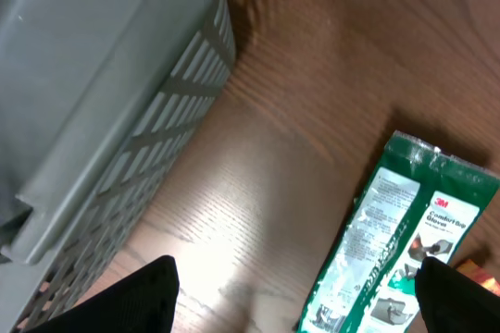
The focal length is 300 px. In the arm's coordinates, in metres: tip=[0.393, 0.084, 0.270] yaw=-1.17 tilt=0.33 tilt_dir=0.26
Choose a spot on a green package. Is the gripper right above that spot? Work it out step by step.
Green package: at (429, 191)
Spot straight below the gripper: (283, 164)
Error right in the picture ~ 0.165 m
Error up in the picture ~ -0.025 m
Picture right, in the arm's axes = (cos(yaw), sin(yaw)) = (cos(-1.17), sin(-1.17)) = (0.390, -0.921)
Picture up, in the arm's axes = (-sin(yaw), cos(yaw)) = (0.921, 0.390)
Move = error right * picture right + error up * picture up = 0.165 * (0.390, -0.921) + (-0.025) * (0.921, 0.390) = (0.041, -0.162) m
New position = tip + move = (0.393, 0.084) + (0.041, -0.162) = (0.434, -0.078) m
Length of the move = sqrt(0.041**2 + (-0.162)**2) = 0.167 m
Lined up (within 0.02 m)? 0.167 >= 0.02, so no
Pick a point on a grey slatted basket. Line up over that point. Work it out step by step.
Grey slatted basket: at (151, 92)
Spot straight below the gripper: (283, 164)
Error right in the picture ~ -0.066 m
Error up in the picture ~ 0.062 m
Picture right, in the arm's axes = (cos(yaw), sin(yaw)) = (cos(-1.17), sin(-1.17)) = (0.390, -0.921)
Picture up, in the arm's axes = (-sin(yaw), cos(yaw)) = (0.921, 0.390)
Move = error right * picture right + error up * picture up = -0.066 * (0.390, -0.921) + 0.062 * (0.921, 0.390) = (0.031, 0.085) m
New position = tip + move = (0.393, 0.084) + (0.031, 0.085) = (0.424, 0.169) m
Length of the move = sqrt(0.031**2 + 0.085**2) = 0.090 m
Lined up before the move (within 0.02 m)? 0.090 >= 0.02, so no
